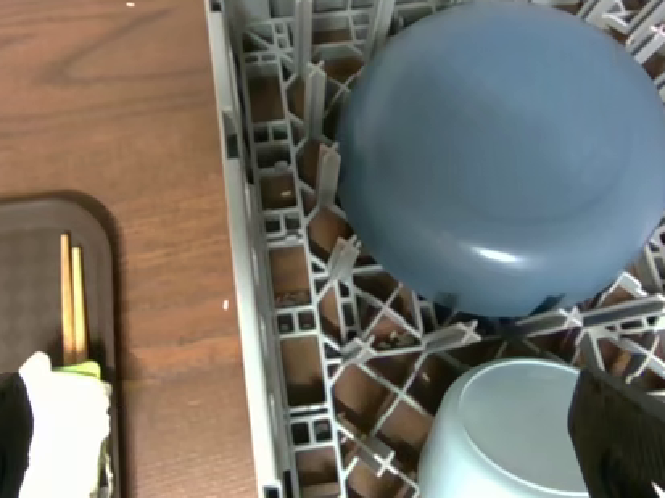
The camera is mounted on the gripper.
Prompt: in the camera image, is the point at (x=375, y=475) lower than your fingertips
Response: yes

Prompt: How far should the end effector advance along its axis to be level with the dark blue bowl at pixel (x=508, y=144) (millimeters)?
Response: around 201 millimeters

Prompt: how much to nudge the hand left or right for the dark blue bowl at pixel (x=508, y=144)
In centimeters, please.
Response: right: 10.8 centimeters

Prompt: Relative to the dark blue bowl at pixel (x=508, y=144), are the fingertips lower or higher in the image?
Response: lower

